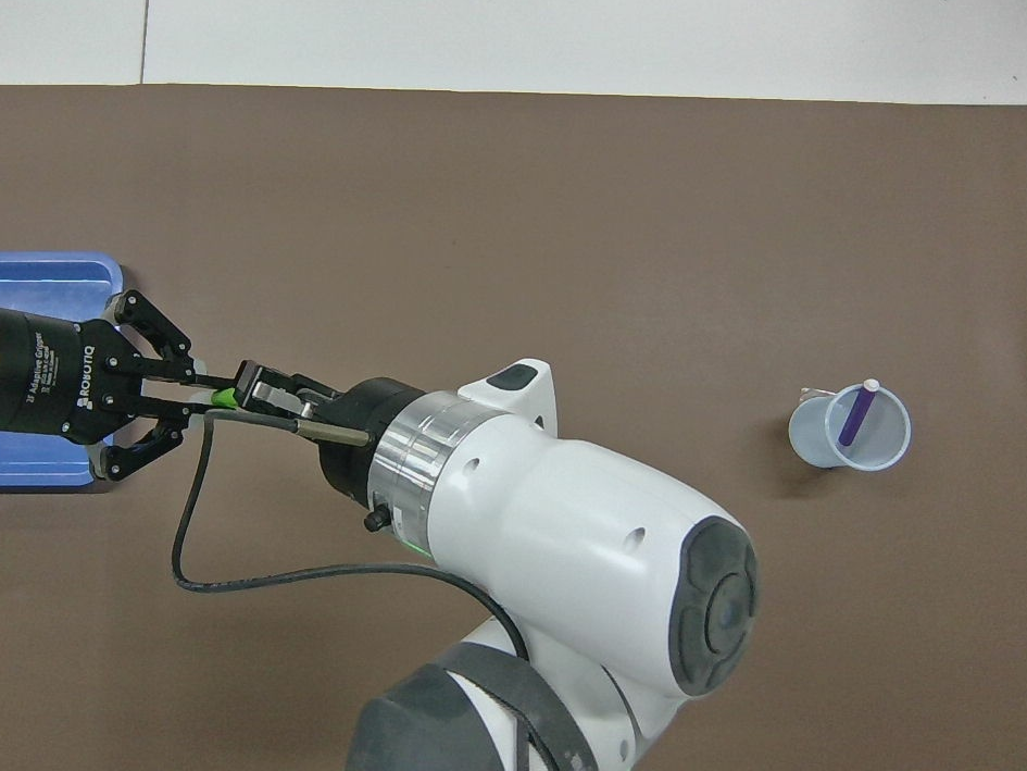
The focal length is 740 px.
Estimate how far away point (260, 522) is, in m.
0.857
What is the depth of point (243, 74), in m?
0.931
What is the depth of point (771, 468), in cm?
87.5
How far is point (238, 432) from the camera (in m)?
0.869
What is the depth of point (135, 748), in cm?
81.6
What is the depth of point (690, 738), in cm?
82.5
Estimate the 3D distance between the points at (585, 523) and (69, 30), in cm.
97.1
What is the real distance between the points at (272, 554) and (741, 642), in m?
0.637
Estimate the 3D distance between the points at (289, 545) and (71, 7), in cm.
72.9
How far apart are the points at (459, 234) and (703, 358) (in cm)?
33.0
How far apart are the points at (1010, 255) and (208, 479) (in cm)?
100.9
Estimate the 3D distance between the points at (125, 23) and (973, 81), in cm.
106.8
